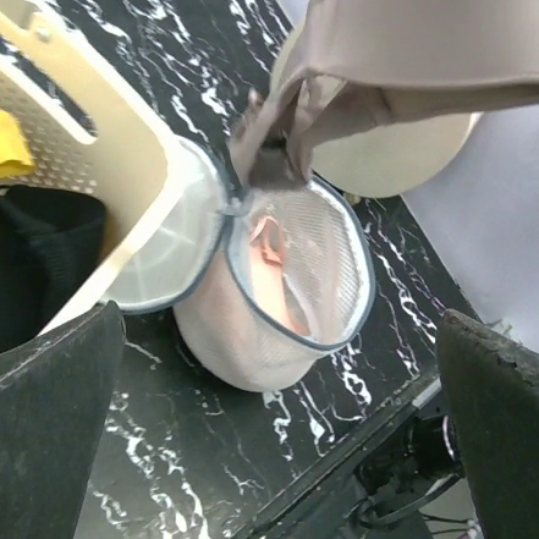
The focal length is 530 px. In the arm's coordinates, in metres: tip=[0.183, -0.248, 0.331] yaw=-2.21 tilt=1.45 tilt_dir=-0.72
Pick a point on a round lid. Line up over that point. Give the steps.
Round lid: at (158, 278)
Where the gripper would land: (34, 475)
Offset right in the image ≈ 0.044 m
Offset up in the image ≈ 0.141 m
Image right, in the arm's axes = (cos(yaw), sin(yaw)) = (cos(-2.21), sin(-2.21)) = (-0.597, -0.803)
Image up, in the arm's axes = (-sin(yaw), cos(yaw)) = (0.803, -0.597)
Move = offset right × image right + offset up × image up = 0.044 × (-0.597, -0.803) + 0.141 × (0.803, -0.597) = (0.087, -0.120) m
New position = tip + move = (0.183, -0.248) + (0.087, -0.120) = (0.270, -0.368) m
Distance to move = √(0.087² + (-0.120)²) = 0.148 m
Lined up before moving (within 0.02 m)? 0.148 ≥ 0.02, so no
